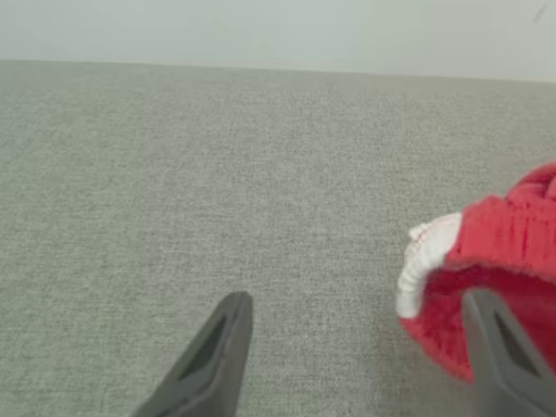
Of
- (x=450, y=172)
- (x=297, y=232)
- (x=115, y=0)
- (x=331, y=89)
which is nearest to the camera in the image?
(x=297, y=232)

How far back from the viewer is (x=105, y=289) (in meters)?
0.185

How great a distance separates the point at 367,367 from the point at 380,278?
1.53 inches

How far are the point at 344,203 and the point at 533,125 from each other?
139mm

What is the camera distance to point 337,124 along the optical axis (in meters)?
0.281

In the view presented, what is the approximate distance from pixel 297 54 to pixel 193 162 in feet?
1.014

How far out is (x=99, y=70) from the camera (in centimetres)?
34.7

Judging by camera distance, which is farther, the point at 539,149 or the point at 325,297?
the point at 539,149

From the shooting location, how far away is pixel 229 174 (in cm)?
24.0

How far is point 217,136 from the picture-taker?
0.887 feet

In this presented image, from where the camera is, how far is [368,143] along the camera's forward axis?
261mm

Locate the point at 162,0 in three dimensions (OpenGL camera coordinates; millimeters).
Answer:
(-98, 180, -508)

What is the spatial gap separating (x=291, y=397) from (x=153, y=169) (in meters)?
0.133

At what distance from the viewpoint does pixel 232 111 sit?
295 mm

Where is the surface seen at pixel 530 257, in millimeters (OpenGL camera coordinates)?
(55, -10, -107)

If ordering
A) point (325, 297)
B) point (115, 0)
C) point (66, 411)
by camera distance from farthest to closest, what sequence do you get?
point (115, 0) → point (325, 297) → point (66, 411)

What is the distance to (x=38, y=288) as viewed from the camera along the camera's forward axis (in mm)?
187

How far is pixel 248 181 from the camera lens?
234 millimetres

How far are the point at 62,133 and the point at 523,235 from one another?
0.762 ft

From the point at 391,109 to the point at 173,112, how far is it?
118 millimetres

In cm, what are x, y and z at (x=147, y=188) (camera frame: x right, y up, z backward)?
(-5.3, 0.8, -23.2)

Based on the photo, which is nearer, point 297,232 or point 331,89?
point 297,232

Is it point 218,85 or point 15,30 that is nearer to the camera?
point 218,85
